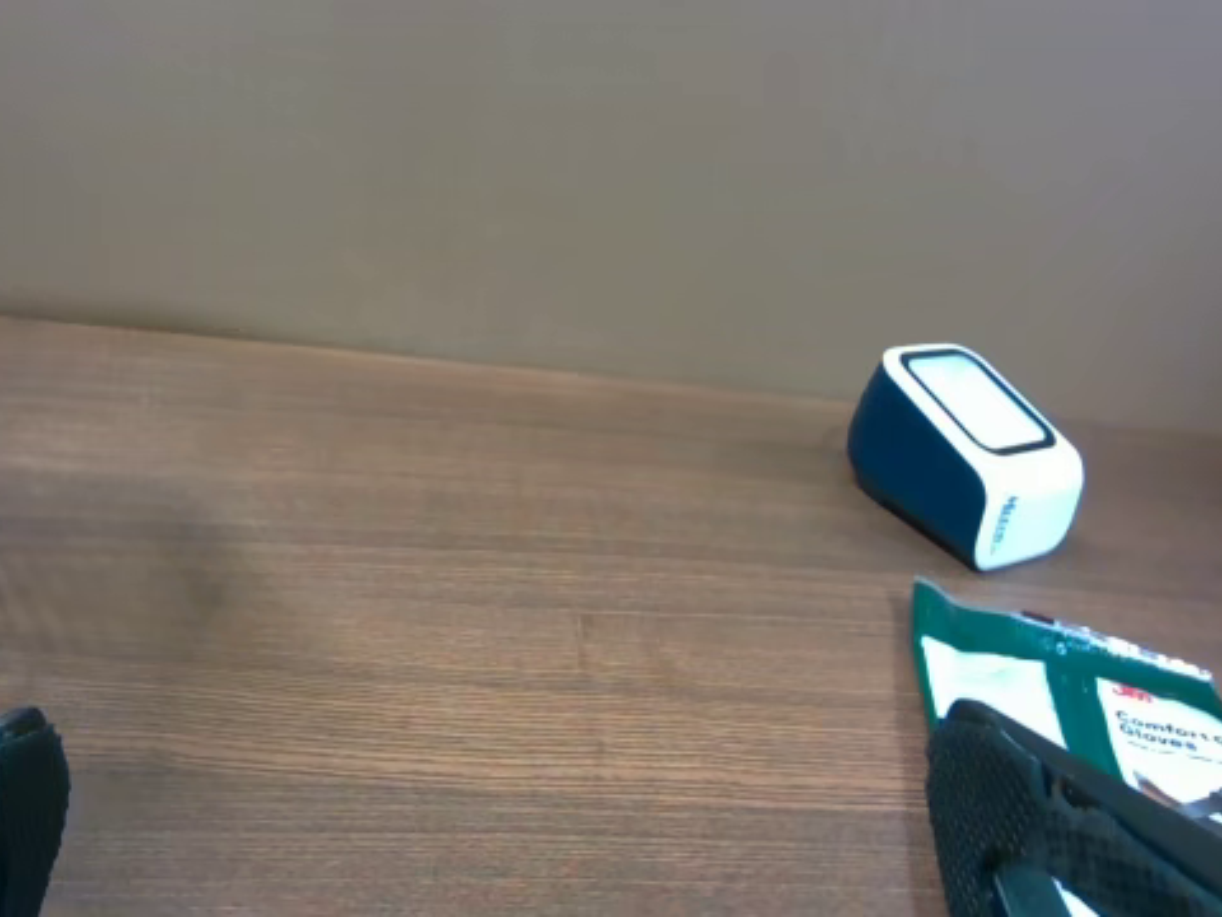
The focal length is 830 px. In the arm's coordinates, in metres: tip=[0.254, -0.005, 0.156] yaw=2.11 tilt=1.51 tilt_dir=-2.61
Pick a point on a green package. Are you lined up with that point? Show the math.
Green package: pixel (1121, 701)
Where the gripper would land, going straight down: below the picture
Offset right in the picture ~ 0.295 m
Offset up in the picture ~ 0.193 m
Picture right, in the arm's axes = (cos(yaw), sin(yaw)) = (cos(2.11), sin(2.11)) = (-0.513, 0.858)
Picture up, in the arm's axes = (-sin(yaw), cos(yaw)) = (-0.858, -0.513)
Move = offset right * picture right + offset up * picture up = 0.295 * (-0.513, 0.858) + 0.193 * (-0.858, -0.513) = (-0.317, 0.154) m
Goal = tip + move = (0.254, -0.005) + (-0.317, 0.154) = (-0.063, 0.149) m
Length of the move = sqrt((-0.317)**2 + 0.154**2) = 0.352 m
Lined up (within 0.02 m)? 0.352 >= 0.02, so no
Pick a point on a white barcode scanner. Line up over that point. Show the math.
White barcode scanner: pixel (963, 459)
Where the gripper would land, going straight down: below the picture
Offset right in the picture ~ 0.269 m
Offset up in the picture ~ 0.324 m
Picture right, in the arm's axes = (cos(yaw), sin(yaw)) = (cos(2.11), sin(2.11)) = (-0.513, 0.858)
Picture up, in the arm's axes = (-sin(yaw), cos(yaw)) = (-0.858, -0.513)
Move = offset right * picture right + offset up * picture up = 0.269 * (-0.513, 0.858) + 0.324 * (-0.858, -0.513) = (-0.416, 0.065) m
Goal = tip + move = (0.254, -0.005) + (-0.416, 0.065) = (-0.162, 0.060) m
Length of the move = sqrt((-0.416)**2 + 0.065**2) = 0.421 m
Lined up before moving (within 0.02 m)? 0.421 >= 0.02, so no
